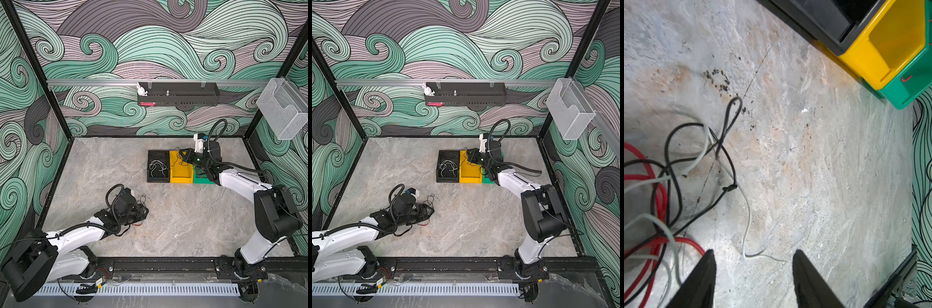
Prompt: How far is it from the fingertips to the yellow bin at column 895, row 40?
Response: approx. 32.9 centimeters

